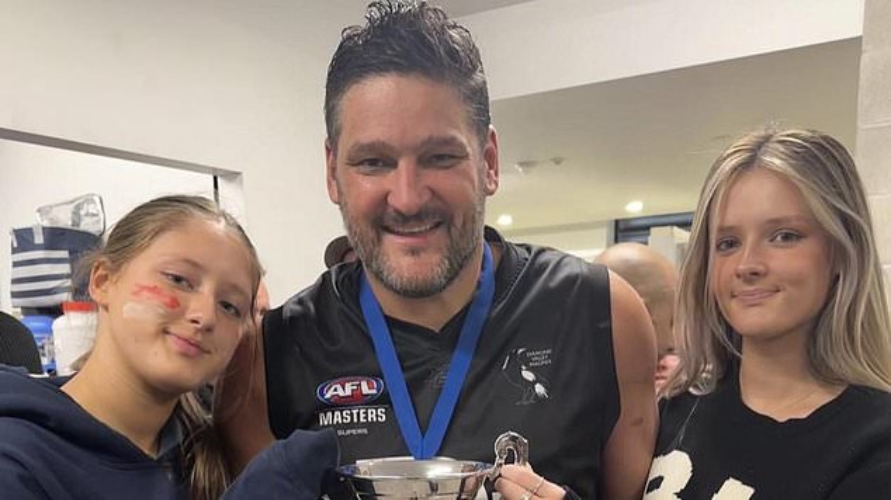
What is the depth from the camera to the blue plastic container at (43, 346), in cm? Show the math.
Edge pixels: (43, 315), (44, 373)
Physical size parallel to the image plane ≈ 22.6 cm
Size in the image = √((44 − 43)² + (373 − 315)²) = 58 px
Focal length ≈ 770 px
Depth = focal length × physical size ÷ size in the image = 770 × 22.6 ÷ 58 = 300.0 cm
